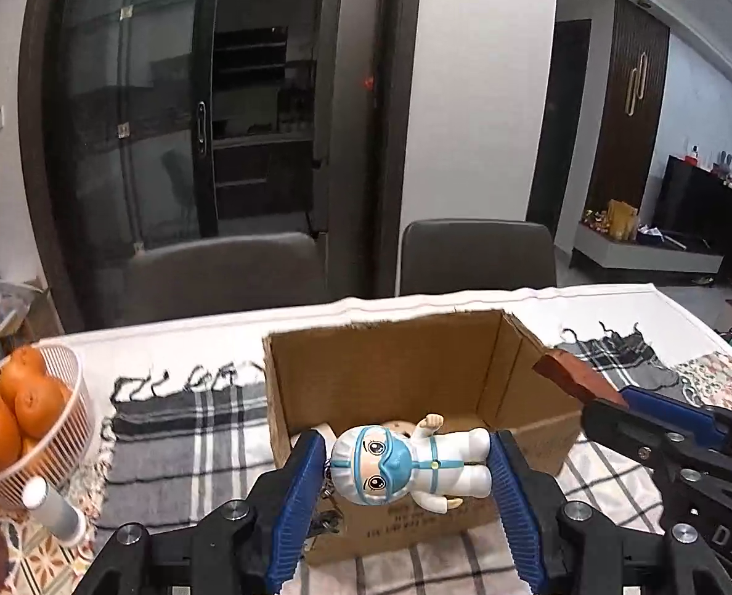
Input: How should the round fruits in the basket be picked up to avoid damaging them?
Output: Grip each one gently around its sides and lift it without squeezing hard.
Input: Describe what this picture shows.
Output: A gripper holds a small white and blue figurine in front of an open cardboard box on a table, with a basket of orange fruit to the left and dark chairs behind.
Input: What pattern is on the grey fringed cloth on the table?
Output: It has a plaid pattern with white stripes crossing the grey.
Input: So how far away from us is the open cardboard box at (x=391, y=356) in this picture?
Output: roughly 0.35 metres
